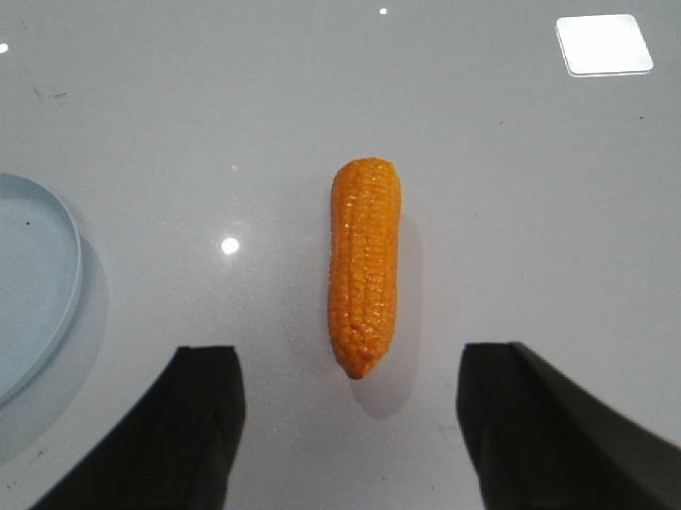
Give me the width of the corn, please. 3.8 cm.
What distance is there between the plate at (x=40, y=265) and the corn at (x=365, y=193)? 22.2 cm.
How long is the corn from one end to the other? 13.1 cm.
